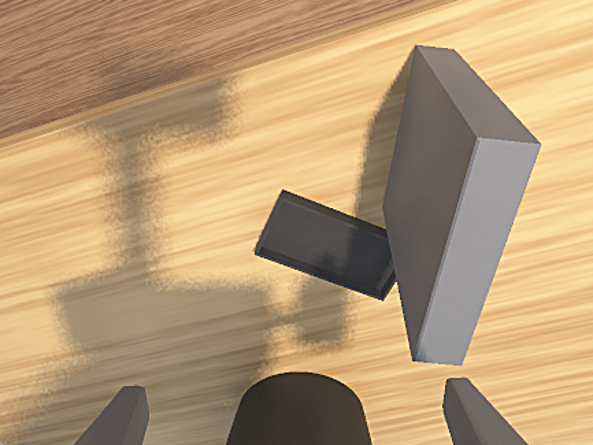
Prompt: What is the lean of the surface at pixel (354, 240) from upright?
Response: 90°

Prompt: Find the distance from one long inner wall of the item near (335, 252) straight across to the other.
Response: 4.0cm

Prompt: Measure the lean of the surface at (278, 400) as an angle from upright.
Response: 7°

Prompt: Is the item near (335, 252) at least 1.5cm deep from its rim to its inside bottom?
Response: No

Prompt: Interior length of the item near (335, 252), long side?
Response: 8.3cm

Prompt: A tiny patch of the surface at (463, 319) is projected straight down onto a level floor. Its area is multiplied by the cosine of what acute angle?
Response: 0°

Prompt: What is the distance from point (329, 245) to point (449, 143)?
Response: 14.7cm

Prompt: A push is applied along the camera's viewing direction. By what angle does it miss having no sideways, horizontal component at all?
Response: 32°

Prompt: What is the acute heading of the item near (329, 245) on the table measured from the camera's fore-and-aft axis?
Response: 71°

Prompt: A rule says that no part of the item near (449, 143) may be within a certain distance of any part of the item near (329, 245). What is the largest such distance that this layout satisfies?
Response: 1.3cm

